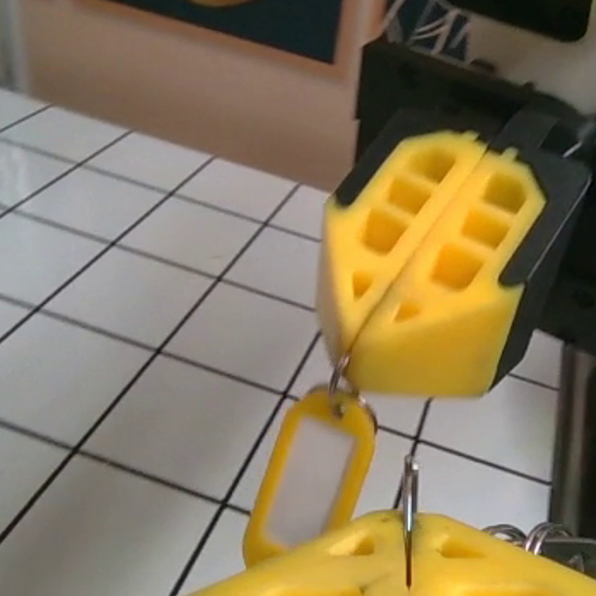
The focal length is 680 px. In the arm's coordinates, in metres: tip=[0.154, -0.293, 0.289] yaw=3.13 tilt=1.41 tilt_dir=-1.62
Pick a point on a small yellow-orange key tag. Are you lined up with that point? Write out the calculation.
Small yellow-orange key tag: pixel (308, 479)
Spot straight below the gripper: below the image
Gap right in the image ≈ -0.013 m
Gap up in the image ≈ 0.038 m
Image right, in the arm's axes = (cos(yaw), sin(yaw)) = (cos(3.13), sin(3.13)) = (-1.000, 0.012)
Image up, in the arm's axes = (-sin(yaw), cos(yaw)) = (-0.012, -1.000)
Move = gap right × image right + gap up × image up = -0.013 × (-1.000, 0.012) + 0.038 × (-0.012, -1.000) = (0.013, -0.038) m
New position = tip + move = (0.154, -0.293) + (0.013, -0.038) = (0.167, -0.331) m
Length of the move = √(0.013² + (-0.038)²) = 0.040 m
Lined up (within 0.02 m)? 0.040 ≥ 0.02, so no
